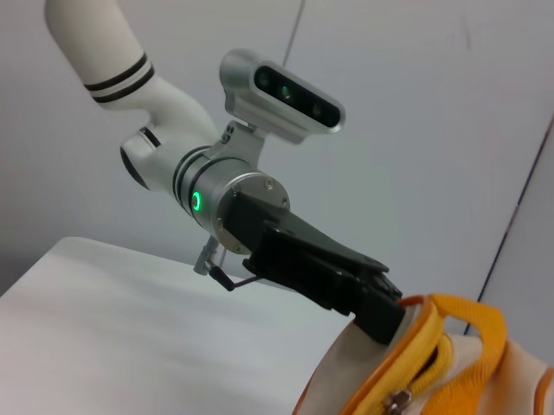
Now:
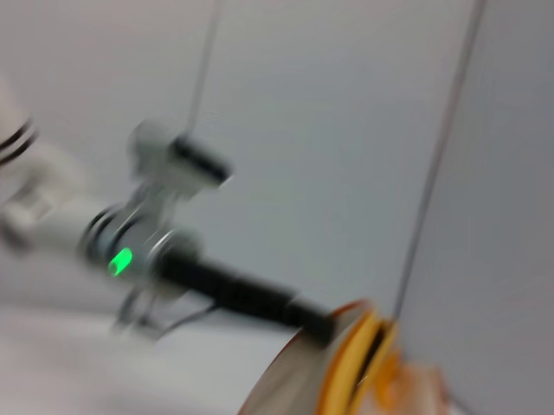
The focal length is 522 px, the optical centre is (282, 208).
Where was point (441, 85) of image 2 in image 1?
out of view
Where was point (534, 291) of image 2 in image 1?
out of view
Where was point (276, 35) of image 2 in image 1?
out of view
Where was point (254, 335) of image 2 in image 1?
hidden
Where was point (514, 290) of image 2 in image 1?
out of view
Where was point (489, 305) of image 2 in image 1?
out of view
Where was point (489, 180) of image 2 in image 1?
out of view
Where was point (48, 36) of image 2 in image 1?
out of view
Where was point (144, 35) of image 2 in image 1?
out of view
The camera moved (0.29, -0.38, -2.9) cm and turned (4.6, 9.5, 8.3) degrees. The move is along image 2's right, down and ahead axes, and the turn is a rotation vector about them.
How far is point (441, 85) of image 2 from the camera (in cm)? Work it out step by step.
In image 1: out of view, so can't triangulate
Depth by eye ≈ 66.2 cm
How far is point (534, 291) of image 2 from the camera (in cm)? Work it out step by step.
In image 1: out of view, so can't triangulate
Depth by eye ≈ 53.0 cm
